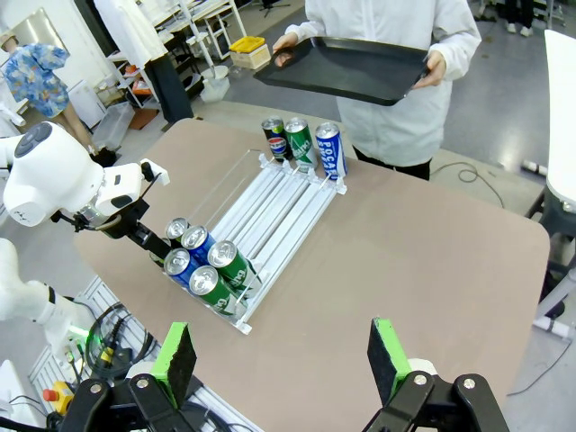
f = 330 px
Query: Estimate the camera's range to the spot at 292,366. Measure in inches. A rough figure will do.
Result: About 21 in.
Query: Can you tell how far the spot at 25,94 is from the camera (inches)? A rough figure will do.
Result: The depth is 74 in.
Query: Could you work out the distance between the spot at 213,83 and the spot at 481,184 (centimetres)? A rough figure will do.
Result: About 237 cm, straight-line.
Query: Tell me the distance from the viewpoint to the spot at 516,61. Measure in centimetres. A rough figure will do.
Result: It's roughly 225 cm from the lens.
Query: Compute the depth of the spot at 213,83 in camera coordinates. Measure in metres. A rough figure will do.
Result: Somewhere near 2.76 m.
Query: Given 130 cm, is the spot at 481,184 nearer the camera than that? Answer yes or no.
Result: No.
